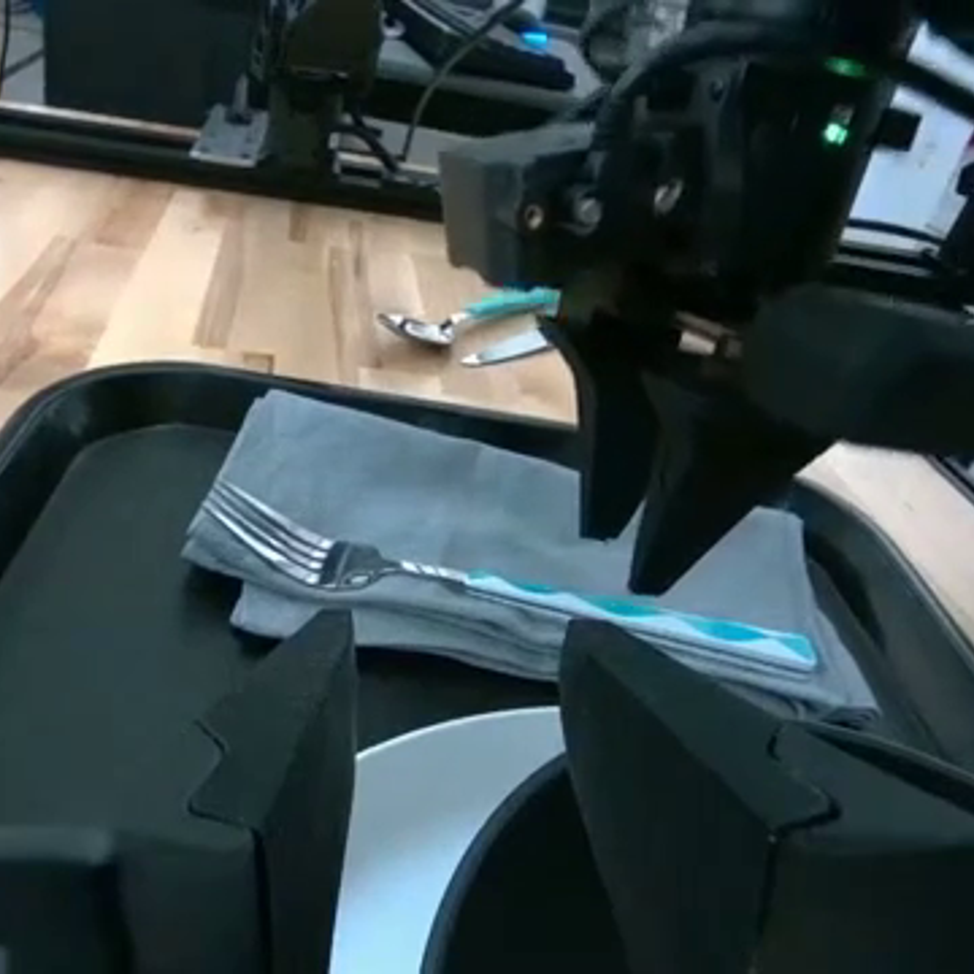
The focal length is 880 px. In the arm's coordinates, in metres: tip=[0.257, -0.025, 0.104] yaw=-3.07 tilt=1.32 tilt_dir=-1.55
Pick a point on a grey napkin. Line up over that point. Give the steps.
Grey napkin: at (509, 528)
Where the gripper would land: below the image
Error right in the image: about 0.063 m
Error up in the image: about 0.201 m
Image right, in the arm's axes = (cos(yaw), sin(yaw)) = (cos(-3.07), sin(-3.07)) = (-0.997, -0.072)
Image up, in the arm's axes = (-sin(yaw), cos(yaw)) = (0.072, -0.997)
Move = error right * image right + error up * image up = 0.063 * (-0.997, -0.072) + 0.201 * (0.072, -0.997) = (-0.048, -0.205) m
New position = tip + move = (0.257, -0.025) + (-0.048, -0.205) = (0.209, -0.230) m
Distance to move = sqrt((-0.048)^2 + (-0.205)^2) = 0.211 m
Already lined up (within 0.02 m)? 0.211 >= 0.02, so no
